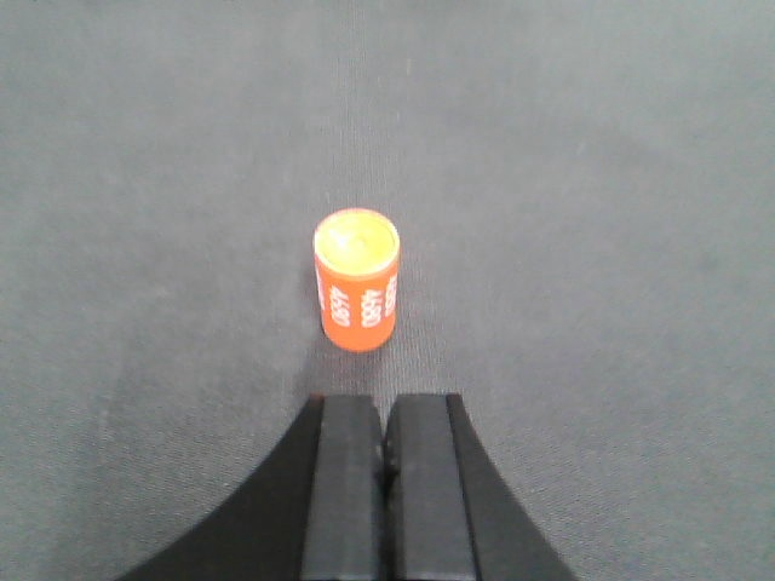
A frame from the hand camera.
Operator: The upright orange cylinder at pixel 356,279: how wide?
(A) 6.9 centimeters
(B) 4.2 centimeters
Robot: (B) 4.2 centimeters
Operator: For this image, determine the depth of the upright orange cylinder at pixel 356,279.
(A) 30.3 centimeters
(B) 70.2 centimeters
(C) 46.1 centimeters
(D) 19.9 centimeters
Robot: (A) 30.3 centimeters
